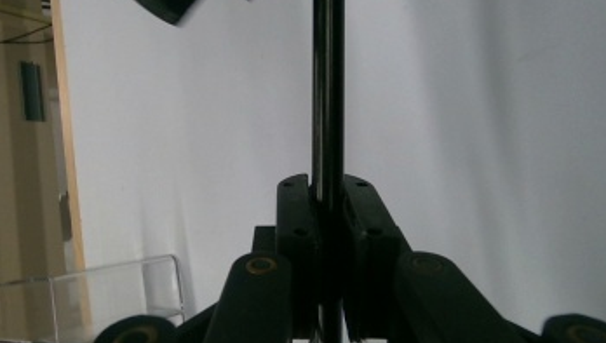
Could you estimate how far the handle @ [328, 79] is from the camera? 7.7 cm
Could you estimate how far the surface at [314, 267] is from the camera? 7.3 cm
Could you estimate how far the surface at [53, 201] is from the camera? 130.5 cm
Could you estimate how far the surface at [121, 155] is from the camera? 33.7 cm
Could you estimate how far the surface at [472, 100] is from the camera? 14.7 cm
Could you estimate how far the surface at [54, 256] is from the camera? 127.0 cm
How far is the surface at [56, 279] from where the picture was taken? 21.6 cm
